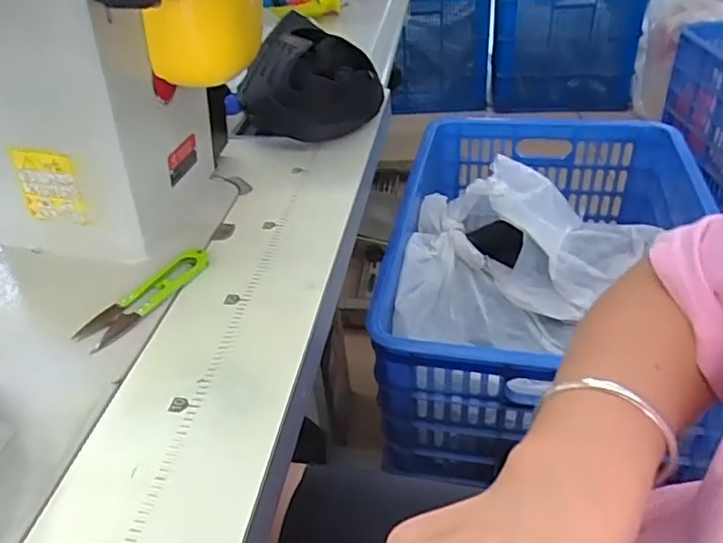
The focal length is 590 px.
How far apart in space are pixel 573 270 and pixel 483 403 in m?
0.26

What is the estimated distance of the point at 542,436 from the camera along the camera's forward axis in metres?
0.25

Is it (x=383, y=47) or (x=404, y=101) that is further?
(x=404, y=101)

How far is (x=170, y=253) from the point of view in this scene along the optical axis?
1.602ft

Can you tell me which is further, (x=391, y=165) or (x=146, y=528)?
(x=391, y=165)

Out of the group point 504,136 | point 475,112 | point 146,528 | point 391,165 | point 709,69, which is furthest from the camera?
point 475,112

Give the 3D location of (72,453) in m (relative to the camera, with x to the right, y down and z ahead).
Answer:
(-0.167, 0.105, 0.339)

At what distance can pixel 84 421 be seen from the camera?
0.35 meters

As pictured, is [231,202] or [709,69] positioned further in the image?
[709,69]

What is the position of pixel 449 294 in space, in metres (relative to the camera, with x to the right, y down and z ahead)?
(0.120, 0.031, 0.799)

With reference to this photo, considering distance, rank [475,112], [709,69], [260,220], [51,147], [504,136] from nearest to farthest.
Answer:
[51,147]
[260,220]
[504,136]
[709,69]
[475,112]

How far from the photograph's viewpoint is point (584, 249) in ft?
2.66

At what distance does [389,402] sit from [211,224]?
308 mm

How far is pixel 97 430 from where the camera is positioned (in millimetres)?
351

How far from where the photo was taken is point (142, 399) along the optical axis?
36.8 cm

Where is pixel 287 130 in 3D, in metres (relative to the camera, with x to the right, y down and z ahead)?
(-0.079, -0.151, 0.629)

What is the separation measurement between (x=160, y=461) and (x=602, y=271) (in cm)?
64.8

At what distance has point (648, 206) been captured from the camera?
3.311 ft

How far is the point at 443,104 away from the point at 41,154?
2299 mm

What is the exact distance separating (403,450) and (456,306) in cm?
19.9

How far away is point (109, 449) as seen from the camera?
0.34 metres

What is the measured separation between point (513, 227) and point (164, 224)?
0.49 meters

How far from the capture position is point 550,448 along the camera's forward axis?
0.795ft
